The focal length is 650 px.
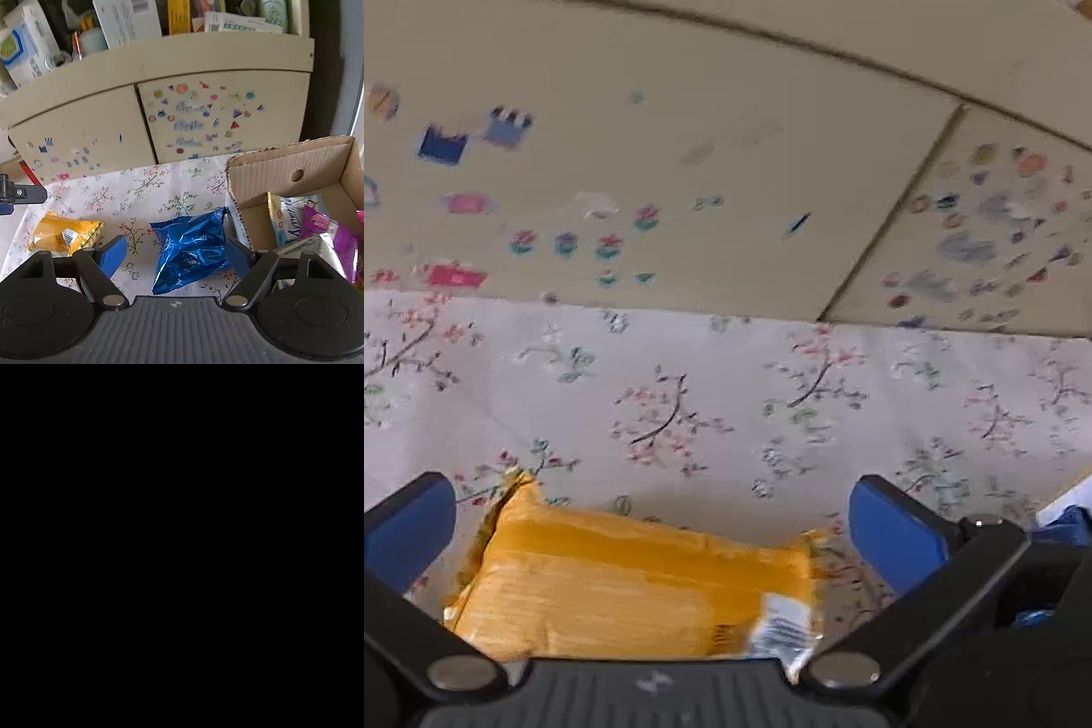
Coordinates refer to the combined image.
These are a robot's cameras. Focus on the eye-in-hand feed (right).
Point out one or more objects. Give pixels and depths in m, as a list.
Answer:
- flowered cloth (572, 388): 0.275 m
- yellow snack pack (645, 591): 0.183 m

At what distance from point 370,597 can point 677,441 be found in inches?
8.16

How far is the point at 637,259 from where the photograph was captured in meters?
0.286

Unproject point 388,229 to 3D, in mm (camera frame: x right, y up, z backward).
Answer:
(-139, 55, -238)

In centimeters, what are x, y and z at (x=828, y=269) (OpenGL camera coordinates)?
(5.0, 4.6, -31.8)

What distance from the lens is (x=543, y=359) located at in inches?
10.92

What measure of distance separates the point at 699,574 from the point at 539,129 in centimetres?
16.3

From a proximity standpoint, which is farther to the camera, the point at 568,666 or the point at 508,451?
the point at 508,451

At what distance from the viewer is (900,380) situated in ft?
1.144

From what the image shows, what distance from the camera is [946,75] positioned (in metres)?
0.236

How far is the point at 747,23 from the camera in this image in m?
0.202

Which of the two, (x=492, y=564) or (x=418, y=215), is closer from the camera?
(x=492, y=564)

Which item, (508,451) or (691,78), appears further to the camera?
(508,451)

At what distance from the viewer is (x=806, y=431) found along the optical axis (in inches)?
11.98

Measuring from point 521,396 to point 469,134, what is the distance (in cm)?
11.0

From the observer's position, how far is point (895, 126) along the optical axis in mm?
252

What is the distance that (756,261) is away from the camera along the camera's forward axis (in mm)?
303

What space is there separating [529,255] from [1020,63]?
22.9 centimetres
